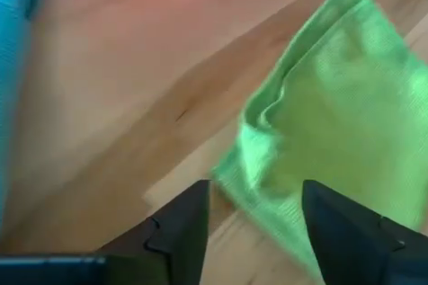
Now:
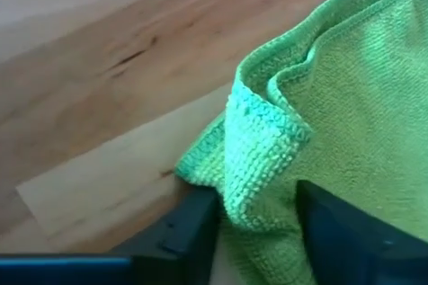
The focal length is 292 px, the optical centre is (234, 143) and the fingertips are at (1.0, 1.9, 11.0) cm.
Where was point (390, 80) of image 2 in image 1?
[340, 88]
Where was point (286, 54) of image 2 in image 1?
[267, 95]
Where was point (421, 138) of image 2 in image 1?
[373, 120]
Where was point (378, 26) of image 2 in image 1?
[323, 56]
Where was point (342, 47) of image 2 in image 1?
[301, 78]
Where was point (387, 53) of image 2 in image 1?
[335, 71]
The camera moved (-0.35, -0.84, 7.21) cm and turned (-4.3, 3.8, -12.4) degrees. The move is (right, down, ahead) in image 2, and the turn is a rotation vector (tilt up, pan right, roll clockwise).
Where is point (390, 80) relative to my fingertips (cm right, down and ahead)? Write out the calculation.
Match in image 1: (340, 88)
Lens distortion: small
Corrected for the turn = (340, 88) rotated by (4.3, -3.8, 12.4) degrees = (332, 89)
Parallax in x = 332 - 390 = -58 px
Pixels from centre = 332 - 234 = 98 px
Depth = (focal length * move right - pixels from centre * move ahead) / parallax = (292 * (-0.35) - 98 * 7.21) / (-58) = (-102.2 - 706.58) / (-58) = -808.78 / (-58) = 13.9 cm
Right of the camera = (x - centre x) * depth / focal length = (390 - 234) * 13.9 / 292 = 7.4 cm
Down from the camera = (y - centre y) * depth / focal length = (80 - 143) * 13.9 / 292 = -3.0 cm
From the fingertips = (right, down, depth) - fingertips = (7.4, -3.0, 13.9) - (1.0, 1.9, 11.0) = (6.4, -4.9, 2.9) cm
Between the fingers? no
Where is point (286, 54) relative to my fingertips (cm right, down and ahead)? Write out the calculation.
Match in image 1: (267, 95)
Lens distortion: small
Corrected for the turn = (267, 95) rotated by (4.3, -3.8, 12.4) degrees = (260, 79)
Parallax in x = 260 - 286 = -26 px
Pixels from centre = 260 - 234 = 26 px
Depth = (focal length * move right - pixels from centre * move ahead) / parallax = (292 * (-0.35) - 26 * 7.21) / (-26) = (-102.2 - 187.46) / (-26) = -289.66 / (-26) = 11.1 cm
Right of the camera = (x - centre x) * depth / focal length = (286 - 234) * 11.1 / 292 = 2.0 cm
Down from the camera = (y - centre y) * depth / focal length = (54 - 143) * 11.1 / 292 = -3.4 cm
From the fingertips = (right, down, depth) - fingertips = (2.0, -3.4, 11.1) - (1.0, 1.9, 11.0) = (1.0, -5.3, 0.1) cm
Between the fingers? no
